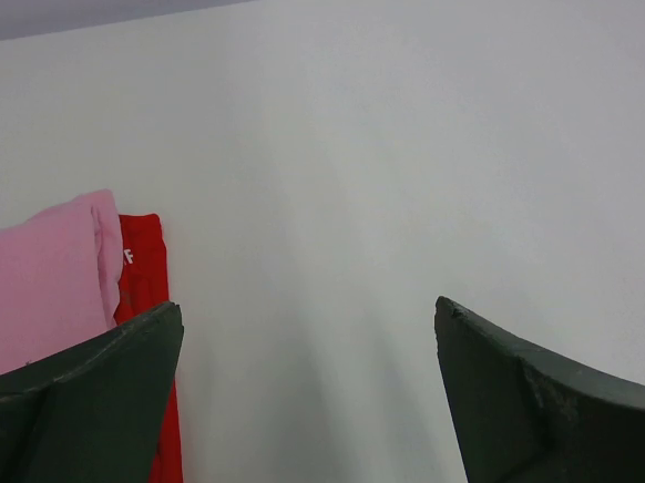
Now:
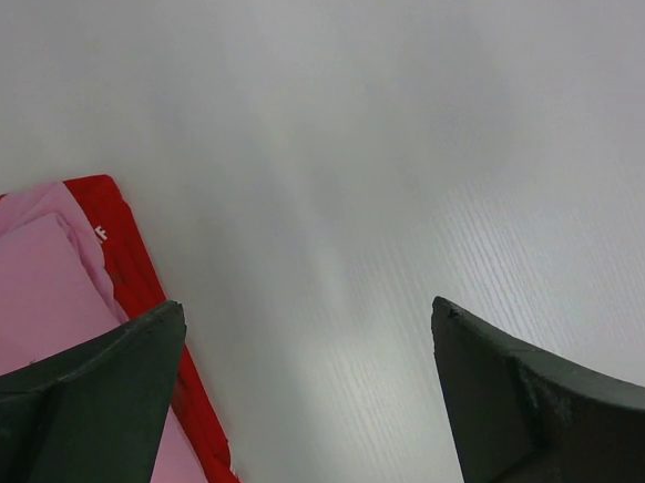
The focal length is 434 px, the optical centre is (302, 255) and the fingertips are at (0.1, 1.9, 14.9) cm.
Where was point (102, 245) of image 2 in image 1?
[124, 266]
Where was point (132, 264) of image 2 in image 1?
[148, 296]
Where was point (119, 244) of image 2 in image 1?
[141, 274]
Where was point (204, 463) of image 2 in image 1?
out of view
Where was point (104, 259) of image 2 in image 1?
[121, 275]
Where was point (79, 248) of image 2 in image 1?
[100, 248]
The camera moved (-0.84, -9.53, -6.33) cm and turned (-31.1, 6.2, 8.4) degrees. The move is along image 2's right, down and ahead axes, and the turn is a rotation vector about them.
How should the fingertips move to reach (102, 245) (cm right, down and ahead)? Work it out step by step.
Same point in image 1: (124, 266)
Lens distortion: small
Without the rotation = (124, 266) rotated by (31.1, -6.2, -8.4) degrees = (21, 40)
Shift in y = 40 − 245 = -205 px
Pixels from centre = 40 − 255 = -215 px
Depth = (focal length × move down − pixels from centre × move ahead) / shift = (434 × (-9.53) − (-215) × (-6.33)) / (-205) = (-4136.02 − 1360.95) / (-205) = -5496.97 / (-205) = 26.8 cm
Right of the camera ≈ -12.5 cm
Down from the camera ≈ -0.6 cm
Offset = (right, down, depth) − fingertips = (-12.5, -0.6, 26.8) − (0.1, 1.9, 14.9) = (-12.6, -2.5, 11.9) cm
Between the fingers? no
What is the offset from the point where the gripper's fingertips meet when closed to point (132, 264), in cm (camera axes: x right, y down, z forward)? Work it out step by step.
Same point in image 1: (148, 296)
Lens distortion: small
Without the rotation = (148, 296) rotated by (31.1, -6.2, -8.4) degrees = (65, 74)
Shift in y = 74 − 264 = -190 px
Pixels from centre = 74 − 255 = -181 px
Depth = (focal length × move down − pixels from centre × move ahead) / shift = (434 × (-9.53) − (-181) × (-6.33)) / (-190) = (-4136.02 − 1145.73) / (-190) = -5281.75 / (-190) = 27.8 cm
Right of the camera = (x − centre x) × depth / focal length = (132 − 302) × 27.8 / 434 = -10.9 cm
Down from the camera = (y − centre y) × depth / focal length = (264 − 255) × 27.8 / 434 = 0.6 cm
Offset = (right, down, depth) − fingertips = (-10.9, 0.6, 27.8) − (0.1, 1.9, 14.9) = (-11.0, -1.3, 12.9) cm
Between the fingers? no
